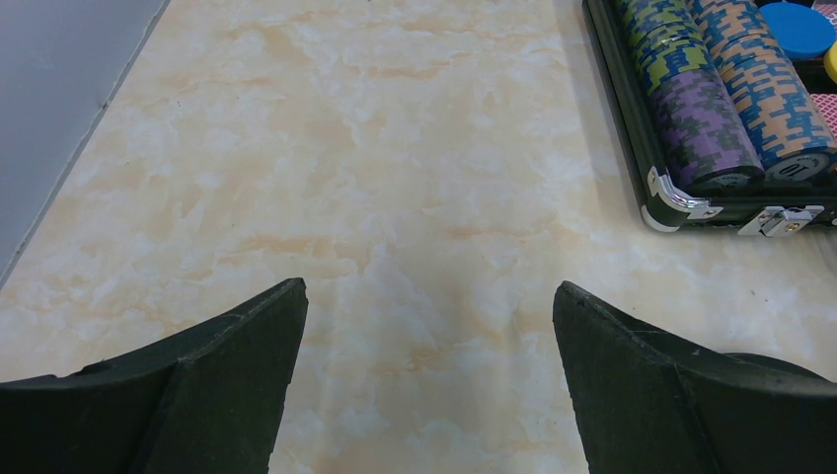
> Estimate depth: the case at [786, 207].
It's 20.3 cm away.
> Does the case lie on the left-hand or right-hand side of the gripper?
Hmm, right.
